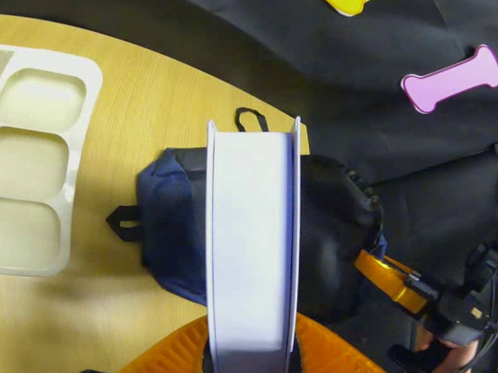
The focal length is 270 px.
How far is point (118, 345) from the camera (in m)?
0.32
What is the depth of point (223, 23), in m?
0.39
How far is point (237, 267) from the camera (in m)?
0.11
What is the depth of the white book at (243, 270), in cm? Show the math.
True size ≈ 3.9 cm
Opposite edges: (206, 270), (297, 271)
Apparent size = √((297 − 206)² + (271 − 270)²) = 91 px
Depth = focal length × true size / apparent size = 270 × 3.9 / 91 = 11.6 cm
